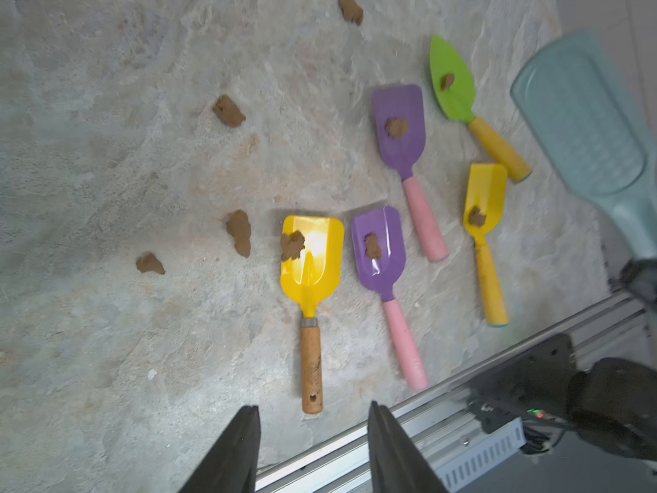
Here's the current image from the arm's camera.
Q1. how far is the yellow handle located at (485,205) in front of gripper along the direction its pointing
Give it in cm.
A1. 30.4 cm.

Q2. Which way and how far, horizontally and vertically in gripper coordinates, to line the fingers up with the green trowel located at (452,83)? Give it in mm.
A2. Right 185 mm, up 118 mm.

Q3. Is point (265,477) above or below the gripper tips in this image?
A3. Below.

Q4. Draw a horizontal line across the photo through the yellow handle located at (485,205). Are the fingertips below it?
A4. Yes.

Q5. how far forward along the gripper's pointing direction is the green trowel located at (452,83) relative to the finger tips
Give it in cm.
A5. 36.9 cm.

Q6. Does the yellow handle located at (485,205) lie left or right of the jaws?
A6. Right.

